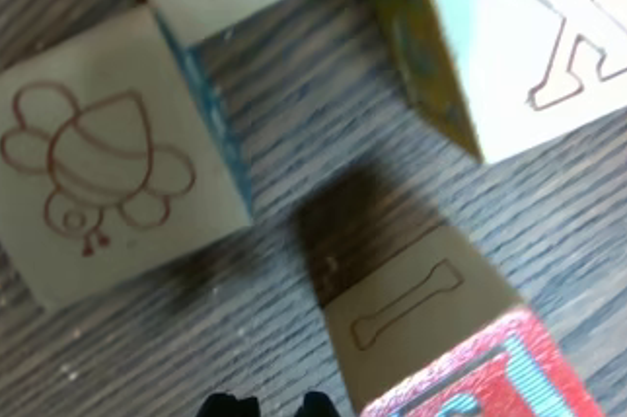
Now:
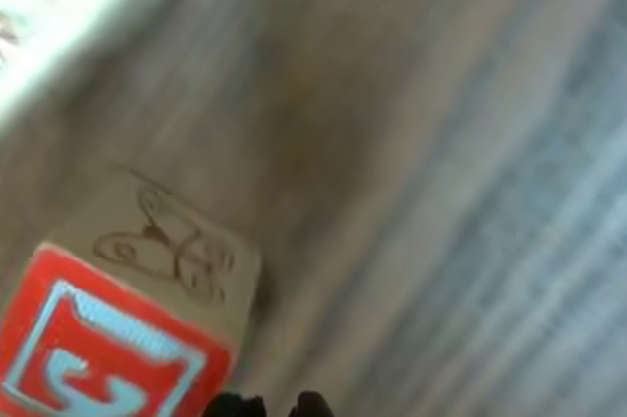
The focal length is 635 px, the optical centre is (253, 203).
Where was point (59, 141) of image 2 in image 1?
[397, 149]
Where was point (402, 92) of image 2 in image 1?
out of view
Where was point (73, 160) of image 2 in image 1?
[401, 171]
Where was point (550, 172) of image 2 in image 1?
out of view
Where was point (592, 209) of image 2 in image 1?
out of view
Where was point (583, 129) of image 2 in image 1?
out of view
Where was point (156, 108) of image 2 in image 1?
hidden
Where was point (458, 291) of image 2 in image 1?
out of view
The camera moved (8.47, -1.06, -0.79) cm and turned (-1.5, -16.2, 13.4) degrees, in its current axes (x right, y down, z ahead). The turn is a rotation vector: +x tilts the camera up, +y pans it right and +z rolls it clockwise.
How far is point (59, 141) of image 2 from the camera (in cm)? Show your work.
In image 1: (397, 149)
Lens distortion: small
Corrected for the turn = (397, 149) rotated by (1.5, 16.2, -13.4) degrees = (582, 67)
Disparity in x = 582 − 59 = 523 px
Pixels from centre = 582 − 253 = 329 px
Depth = (focal length × move right − pixels from centre × move ahead) / disparity = (635 × 8.47 − 329 × (-0.79)) / 523 = (5378.45 − (-259.91)) / 523 = 5638.36 / 523 = 10.8 cm
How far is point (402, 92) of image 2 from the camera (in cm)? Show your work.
In image 1: out of view, so can't triangulate
Depth by eye ≈ 9.7 cm
